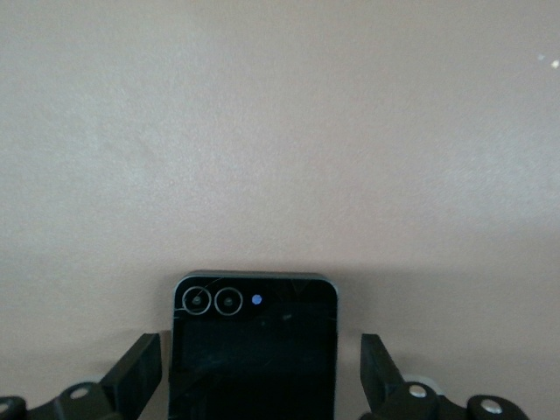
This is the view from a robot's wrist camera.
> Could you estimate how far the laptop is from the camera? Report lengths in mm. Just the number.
not in frame
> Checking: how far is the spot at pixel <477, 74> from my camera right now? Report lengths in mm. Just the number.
173
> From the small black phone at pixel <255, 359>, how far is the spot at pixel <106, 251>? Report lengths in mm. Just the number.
83
